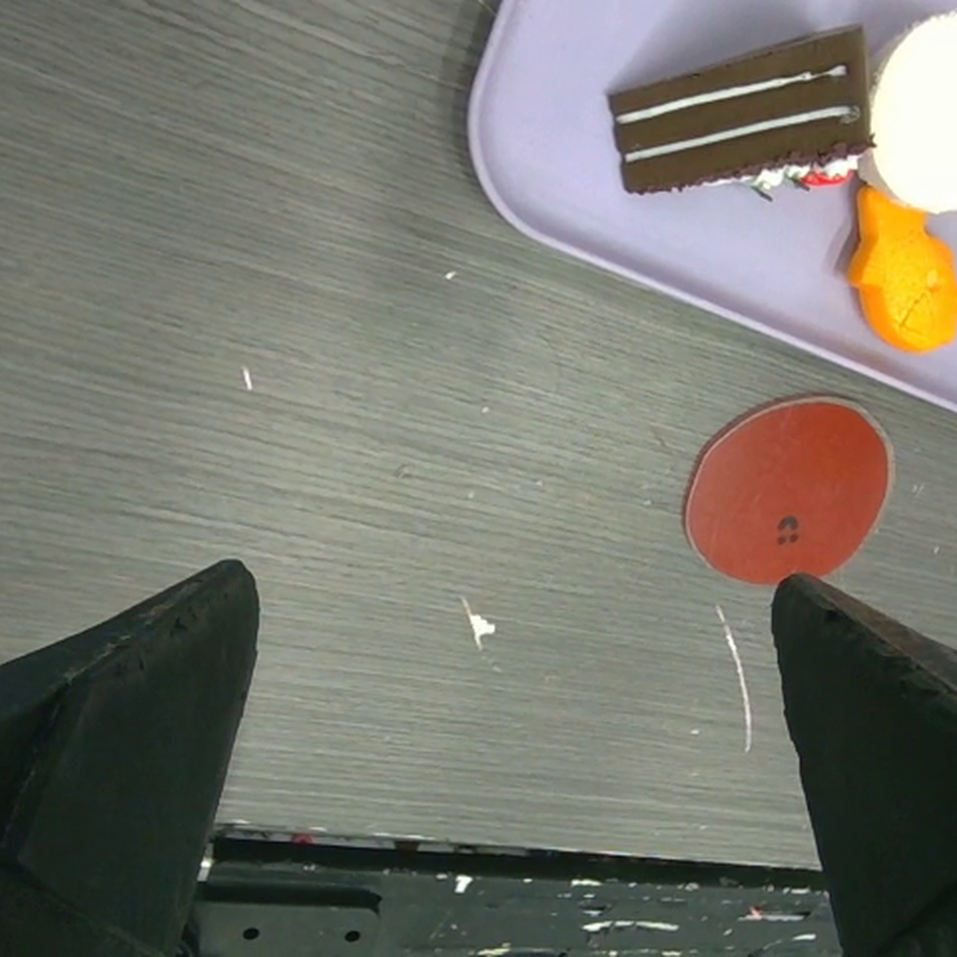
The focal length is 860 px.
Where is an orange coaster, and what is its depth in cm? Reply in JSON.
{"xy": [790, 479], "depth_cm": 32.8}
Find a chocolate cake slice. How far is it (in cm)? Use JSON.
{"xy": [756, 120], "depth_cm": 24.1}
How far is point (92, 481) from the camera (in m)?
0.26
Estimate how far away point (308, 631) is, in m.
0.30
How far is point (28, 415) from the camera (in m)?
0.25
